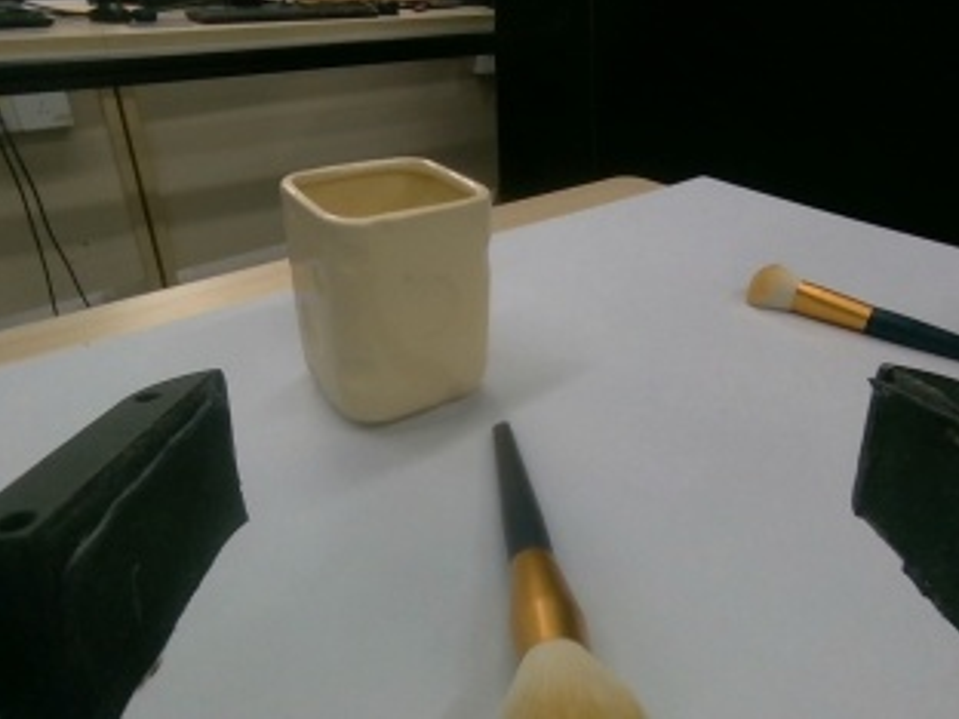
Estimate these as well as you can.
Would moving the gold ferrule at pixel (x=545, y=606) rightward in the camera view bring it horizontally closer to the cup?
no
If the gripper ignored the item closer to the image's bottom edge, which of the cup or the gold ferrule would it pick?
the cup
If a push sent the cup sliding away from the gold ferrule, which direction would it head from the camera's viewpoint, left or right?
left
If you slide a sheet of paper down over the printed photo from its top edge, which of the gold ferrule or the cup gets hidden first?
the cup
